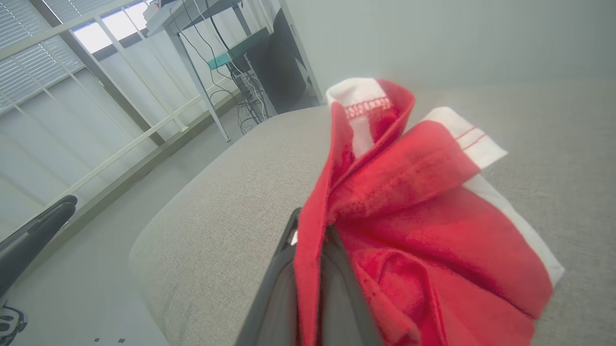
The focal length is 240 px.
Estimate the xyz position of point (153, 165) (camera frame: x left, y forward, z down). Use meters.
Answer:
(1.295, 1.979, -0.234)

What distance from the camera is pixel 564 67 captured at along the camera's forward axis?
1.550 ft

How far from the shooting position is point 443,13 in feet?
1.752

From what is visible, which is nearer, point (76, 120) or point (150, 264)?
point (150, 264)

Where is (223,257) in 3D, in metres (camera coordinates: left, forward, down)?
(0.108, 0.303, 0.083)

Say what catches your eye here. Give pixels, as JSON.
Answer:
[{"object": "shorts", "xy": [424, 216]}]

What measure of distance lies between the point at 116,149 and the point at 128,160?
119 millimetres

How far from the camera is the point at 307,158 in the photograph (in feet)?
1.222

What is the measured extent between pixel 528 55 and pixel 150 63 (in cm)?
250.2

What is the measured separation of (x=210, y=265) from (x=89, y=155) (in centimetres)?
223.3

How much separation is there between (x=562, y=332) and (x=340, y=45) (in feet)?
2.714

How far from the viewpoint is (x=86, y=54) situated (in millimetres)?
1759

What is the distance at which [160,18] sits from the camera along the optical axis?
121.7 cm

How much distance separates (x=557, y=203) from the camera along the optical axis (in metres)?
0.171

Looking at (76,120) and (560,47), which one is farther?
(76,120)

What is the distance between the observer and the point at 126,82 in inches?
75.75

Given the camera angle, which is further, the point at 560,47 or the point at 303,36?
the point at 303,36

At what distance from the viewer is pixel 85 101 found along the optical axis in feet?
5.827
